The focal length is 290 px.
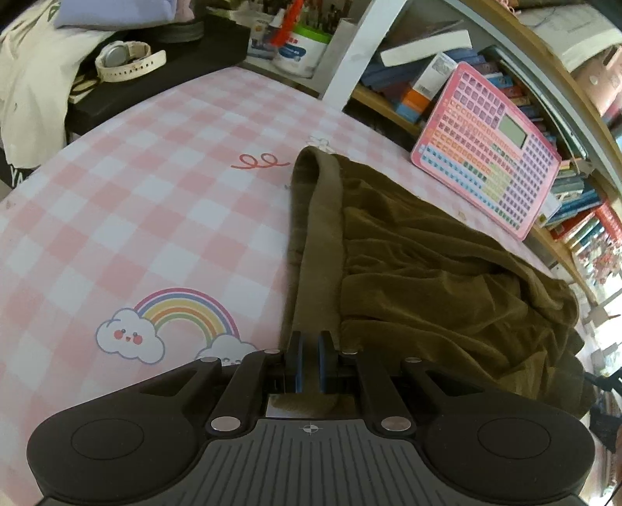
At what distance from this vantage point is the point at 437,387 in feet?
0.24

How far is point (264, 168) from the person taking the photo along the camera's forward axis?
10.47 inches

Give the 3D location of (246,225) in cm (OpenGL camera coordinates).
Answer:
(-5.0, 3.3, -21.7)

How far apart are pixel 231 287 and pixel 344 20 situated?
497 mm

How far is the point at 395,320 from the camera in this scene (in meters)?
0.19

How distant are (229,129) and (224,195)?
4.33 inches

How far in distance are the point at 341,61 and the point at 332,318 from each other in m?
0.41

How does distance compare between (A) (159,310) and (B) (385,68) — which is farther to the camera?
(B) (385,68)

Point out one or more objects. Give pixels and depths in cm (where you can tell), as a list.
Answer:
- bookshelf (575, 217)
- pink checked table cover (163, 202): 19.6 cm
- olive-brown velvety garment (427, 280): 20.9 cm
- pink toy keyboard (490, 155): 41.5 cm
- cream garment (35, 78)
- white watch (128, 62)

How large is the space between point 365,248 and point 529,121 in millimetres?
478

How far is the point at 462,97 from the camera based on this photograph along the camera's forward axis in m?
0.37

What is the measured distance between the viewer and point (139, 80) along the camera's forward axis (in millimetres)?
236

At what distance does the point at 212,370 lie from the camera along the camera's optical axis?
8.5 centimetres

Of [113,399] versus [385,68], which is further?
[385,68]

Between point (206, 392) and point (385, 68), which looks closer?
point (206, 392)

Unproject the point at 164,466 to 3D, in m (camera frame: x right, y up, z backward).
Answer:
(-0.029, -0.039, -0.043)

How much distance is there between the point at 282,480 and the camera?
4.3 cm

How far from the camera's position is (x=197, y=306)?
0.547 feet
